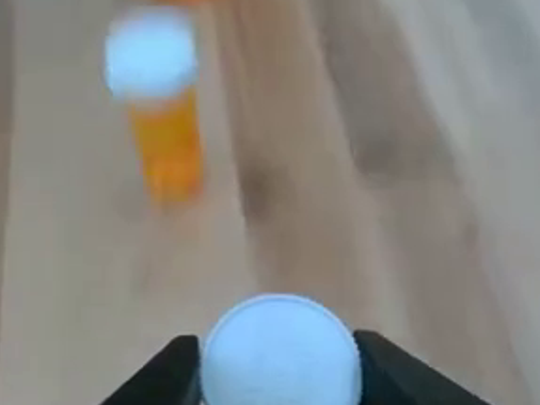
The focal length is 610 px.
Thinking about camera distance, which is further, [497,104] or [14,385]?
[497,104]

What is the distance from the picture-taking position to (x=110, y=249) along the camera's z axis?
0.696ft

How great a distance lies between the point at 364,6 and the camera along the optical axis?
282mm

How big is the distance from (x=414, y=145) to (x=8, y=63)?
0.175m

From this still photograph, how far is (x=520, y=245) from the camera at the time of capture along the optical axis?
0.705 ft

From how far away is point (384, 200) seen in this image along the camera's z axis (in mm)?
225

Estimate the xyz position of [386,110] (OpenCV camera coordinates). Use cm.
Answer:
(4.5, -3.5, 24.8)

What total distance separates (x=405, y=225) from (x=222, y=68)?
102 mm

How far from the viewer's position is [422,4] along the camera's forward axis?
282 millimetres

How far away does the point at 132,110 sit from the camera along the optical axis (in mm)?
184

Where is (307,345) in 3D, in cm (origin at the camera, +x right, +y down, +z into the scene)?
(0.6, 2.3, 9.6)

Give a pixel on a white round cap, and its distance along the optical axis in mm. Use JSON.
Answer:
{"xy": [281, 373], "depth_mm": 93}

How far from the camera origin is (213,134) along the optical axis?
0.241 m

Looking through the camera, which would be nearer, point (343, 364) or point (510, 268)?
point (343, 364)

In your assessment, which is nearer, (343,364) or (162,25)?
(343,364)

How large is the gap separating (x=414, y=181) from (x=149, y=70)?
0.107m

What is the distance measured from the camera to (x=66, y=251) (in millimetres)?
211

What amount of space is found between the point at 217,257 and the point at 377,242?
0.183 feet
